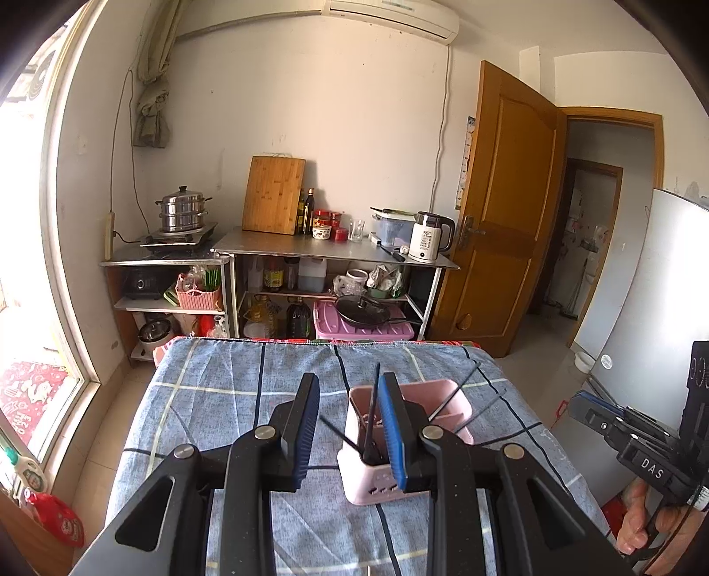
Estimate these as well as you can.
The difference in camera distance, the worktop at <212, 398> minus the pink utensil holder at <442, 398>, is 2.7 inches.
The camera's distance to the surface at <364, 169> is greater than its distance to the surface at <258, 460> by 54.7 inches.
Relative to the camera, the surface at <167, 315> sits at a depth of 53.9 inches.
